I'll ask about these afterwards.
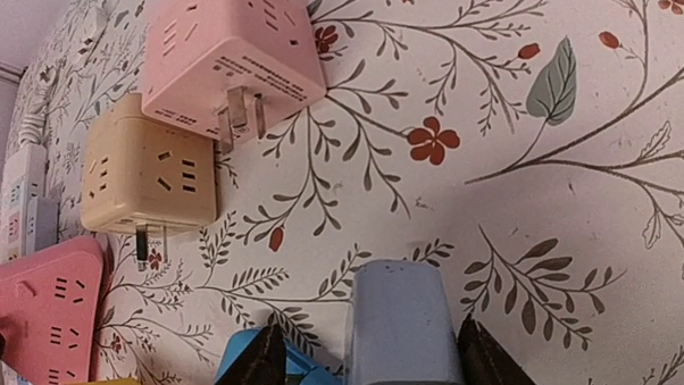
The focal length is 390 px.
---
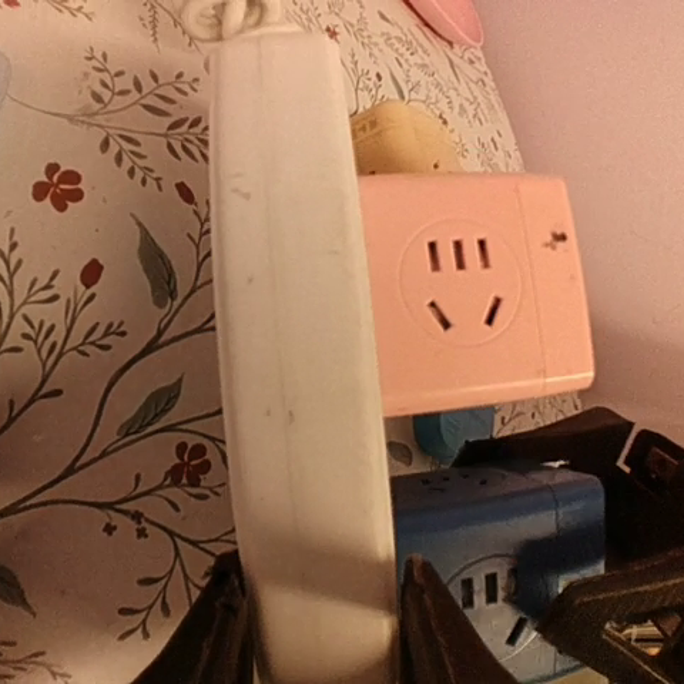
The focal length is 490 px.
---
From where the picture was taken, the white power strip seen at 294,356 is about 8.7 cm away.
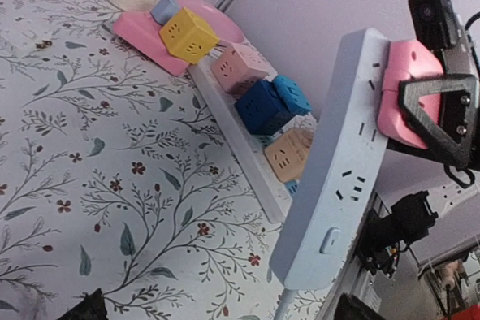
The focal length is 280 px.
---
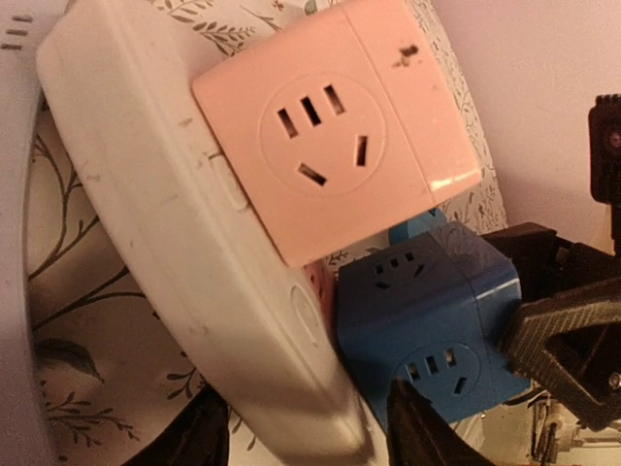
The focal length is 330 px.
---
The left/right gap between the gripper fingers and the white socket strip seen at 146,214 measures 3.5 cm left.
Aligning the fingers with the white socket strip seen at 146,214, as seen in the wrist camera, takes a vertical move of 6.2 cm up.
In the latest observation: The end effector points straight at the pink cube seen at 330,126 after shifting 0.5 cm right and 7.6 cm up.
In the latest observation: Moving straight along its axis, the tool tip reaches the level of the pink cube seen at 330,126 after 1.5 cm.
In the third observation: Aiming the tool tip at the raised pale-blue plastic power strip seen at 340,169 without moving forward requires 6.9 cm right and 2.5 cm up.
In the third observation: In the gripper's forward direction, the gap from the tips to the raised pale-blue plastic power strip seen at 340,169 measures 7.4 cm.
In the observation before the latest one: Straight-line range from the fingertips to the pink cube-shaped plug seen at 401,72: 15.7 cm.
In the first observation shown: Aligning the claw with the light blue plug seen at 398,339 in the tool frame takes 0.6 cm right and 1.1 cm up.
